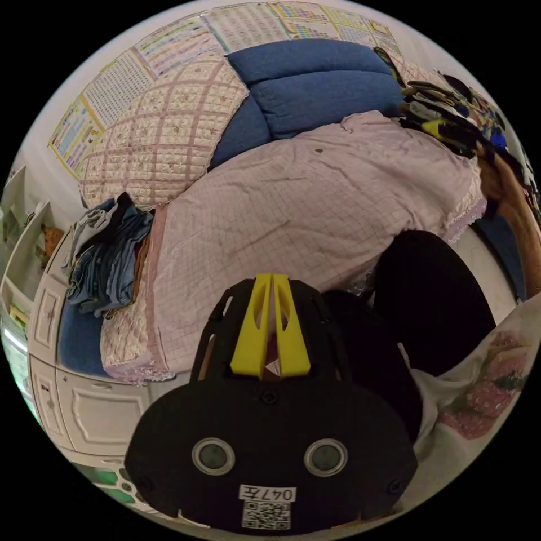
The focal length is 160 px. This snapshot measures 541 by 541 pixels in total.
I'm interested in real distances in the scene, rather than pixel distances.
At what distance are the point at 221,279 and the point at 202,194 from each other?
2.133ft

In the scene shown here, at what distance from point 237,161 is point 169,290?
0.89 m

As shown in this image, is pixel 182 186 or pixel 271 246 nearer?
pixel 271 246

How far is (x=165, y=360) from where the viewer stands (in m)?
0.46

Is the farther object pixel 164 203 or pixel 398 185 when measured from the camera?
pixel 164 203

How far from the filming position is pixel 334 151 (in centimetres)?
65.3

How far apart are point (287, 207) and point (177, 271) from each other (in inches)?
20.05

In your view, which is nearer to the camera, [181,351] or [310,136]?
[181,351]

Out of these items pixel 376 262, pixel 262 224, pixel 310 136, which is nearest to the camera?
pixel 376 262

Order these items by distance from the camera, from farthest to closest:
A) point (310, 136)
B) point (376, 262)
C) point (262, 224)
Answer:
point (310, 136) > point (262, 224) > point (376, 262)

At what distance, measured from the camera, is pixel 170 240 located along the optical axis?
729mm

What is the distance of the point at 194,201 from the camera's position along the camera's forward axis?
83.0 centimetres

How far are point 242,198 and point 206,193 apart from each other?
1.087 feet

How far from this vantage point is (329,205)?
505 millimetres

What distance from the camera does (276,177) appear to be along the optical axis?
66.3cm

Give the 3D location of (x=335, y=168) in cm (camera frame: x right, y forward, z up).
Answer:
(27.8, 58.6, 48.3)

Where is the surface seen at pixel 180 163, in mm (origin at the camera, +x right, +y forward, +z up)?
(-635, 804, 764)

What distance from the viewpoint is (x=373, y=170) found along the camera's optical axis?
0.52 m

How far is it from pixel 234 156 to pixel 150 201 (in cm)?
70.6

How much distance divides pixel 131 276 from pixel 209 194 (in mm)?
678

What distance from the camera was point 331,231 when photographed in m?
0.46

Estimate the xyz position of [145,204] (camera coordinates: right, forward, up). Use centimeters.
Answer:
(-97.1, 89.7, 54.3)

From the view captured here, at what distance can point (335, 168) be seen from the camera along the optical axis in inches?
23.17
